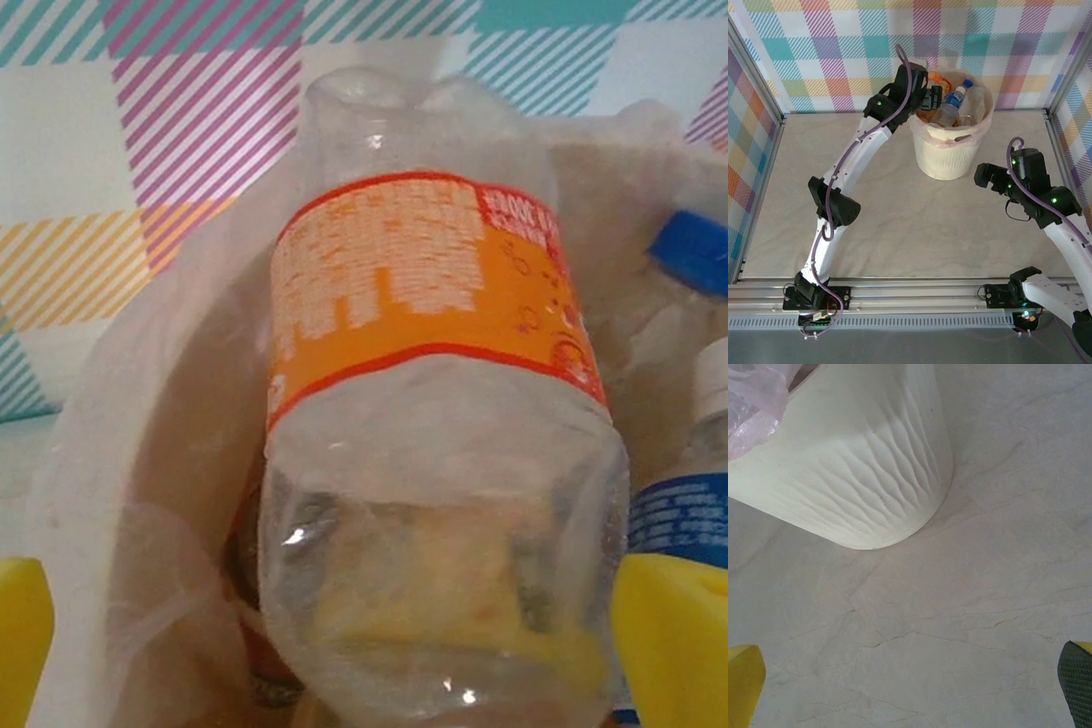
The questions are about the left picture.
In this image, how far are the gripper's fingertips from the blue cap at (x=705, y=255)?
0.171 m
